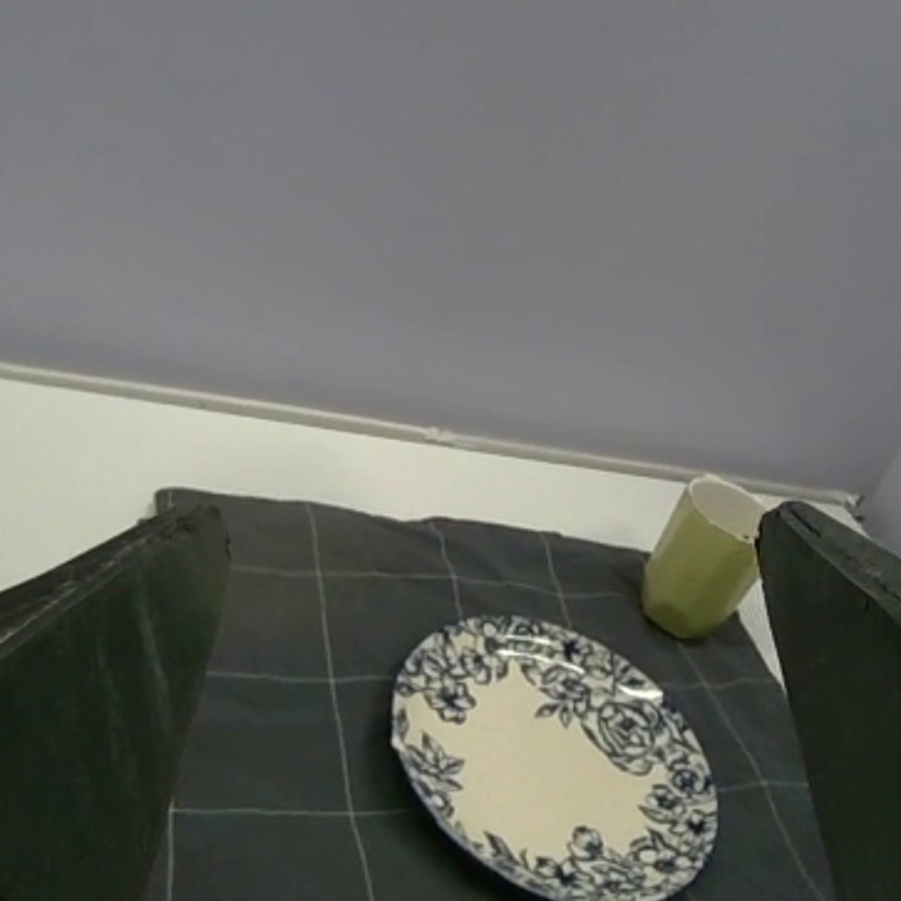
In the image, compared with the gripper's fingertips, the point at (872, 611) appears lower.
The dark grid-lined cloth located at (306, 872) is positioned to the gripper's left.
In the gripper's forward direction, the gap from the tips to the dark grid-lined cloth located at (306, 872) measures 41 mm.
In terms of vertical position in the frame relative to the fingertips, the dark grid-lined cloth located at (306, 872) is further down.
